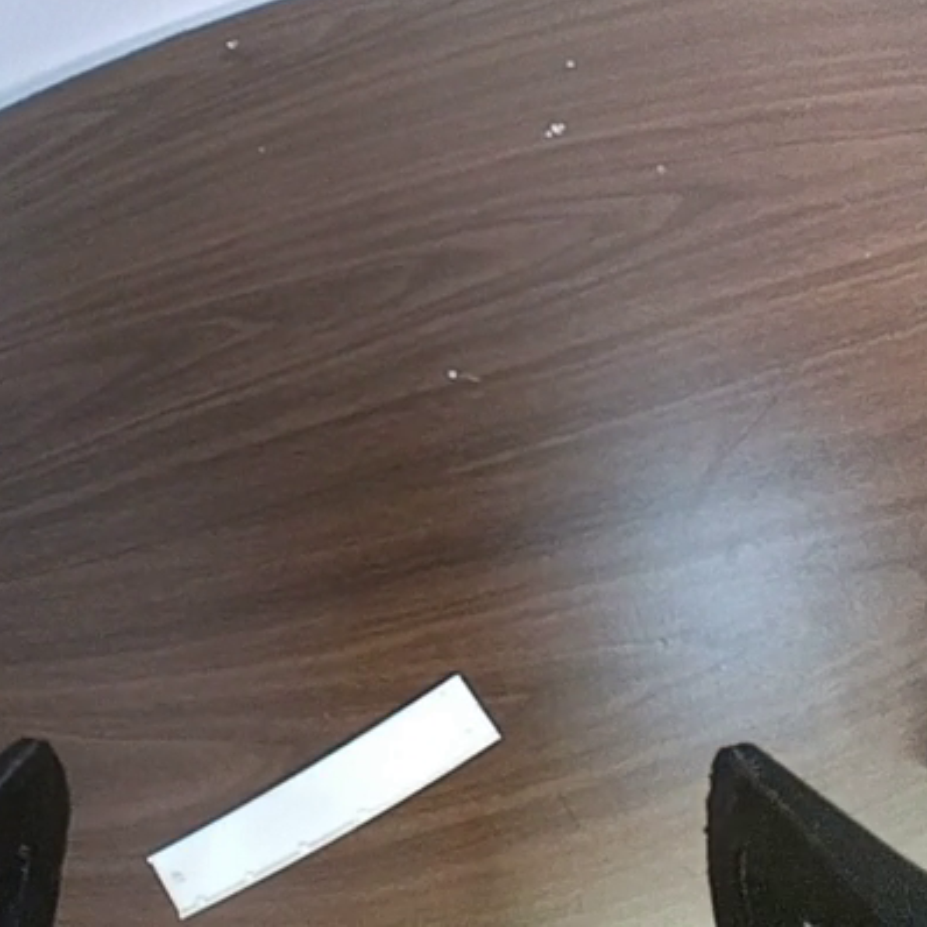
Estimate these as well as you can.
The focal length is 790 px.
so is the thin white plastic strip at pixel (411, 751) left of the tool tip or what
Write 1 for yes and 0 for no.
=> 0
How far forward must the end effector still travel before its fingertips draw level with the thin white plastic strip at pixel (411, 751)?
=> 130 millimeters
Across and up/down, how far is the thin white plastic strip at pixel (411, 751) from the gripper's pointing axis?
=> right 10 millimeters, down 148 millimeters
